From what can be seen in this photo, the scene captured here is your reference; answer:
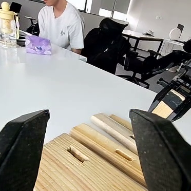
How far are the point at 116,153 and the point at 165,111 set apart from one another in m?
0.117

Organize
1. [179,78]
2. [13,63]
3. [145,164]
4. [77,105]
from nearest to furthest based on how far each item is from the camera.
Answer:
[145,164]
[179,78]
[77,105]
[13,63]

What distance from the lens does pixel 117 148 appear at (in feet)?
0.934

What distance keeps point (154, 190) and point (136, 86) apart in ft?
1.971

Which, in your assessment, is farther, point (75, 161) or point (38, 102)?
point (38, 102)

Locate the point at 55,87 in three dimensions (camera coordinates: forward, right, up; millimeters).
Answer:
(486, -128, 27)

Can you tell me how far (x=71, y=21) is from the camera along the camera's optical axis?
1.040 metres

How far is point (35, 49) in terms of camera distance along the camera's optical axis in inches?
28.44

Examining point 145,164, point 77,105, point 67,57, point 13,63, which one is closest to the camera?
point 145,164

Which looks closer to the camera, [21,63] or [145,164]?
[145,164]

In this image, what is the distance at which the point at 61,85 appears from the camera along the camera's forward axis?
503 mm

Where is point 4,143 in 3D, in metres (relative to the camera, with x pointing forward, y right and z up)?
(0.057, -0.035, -0.018)

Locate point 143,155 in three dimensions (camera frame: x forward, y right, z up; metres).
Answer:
(0.080, 0.025, -0.031)

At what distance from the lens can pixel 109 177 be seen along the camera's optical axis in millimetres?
219

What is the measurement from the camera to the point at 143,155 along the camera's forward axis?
3.14 inches

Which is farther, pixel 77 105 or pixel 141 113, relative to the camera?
pixel 77 105

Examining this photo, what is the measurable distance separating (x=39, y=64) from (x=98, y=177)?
20.96 inches

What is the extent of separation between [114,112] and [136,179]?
210mm

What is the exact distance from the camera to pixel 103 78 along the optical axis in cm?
64.7

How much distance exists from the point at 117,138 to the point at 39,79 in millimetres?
331

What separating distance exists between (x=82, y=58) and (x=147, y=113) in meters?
0.785

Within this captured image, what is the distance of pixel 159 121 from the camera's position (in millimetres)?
74

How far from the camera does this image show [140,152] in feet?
0.278
